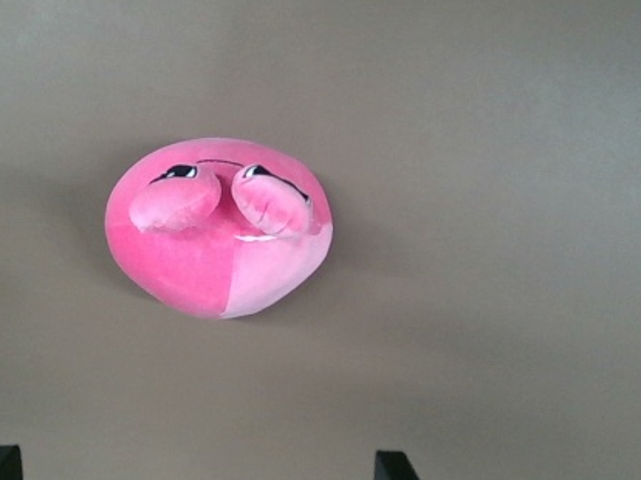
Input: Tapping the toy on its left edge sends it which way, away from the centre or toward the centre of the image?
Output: toward the centre
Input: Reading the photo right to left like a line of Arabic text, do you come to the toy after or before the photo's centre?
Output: after
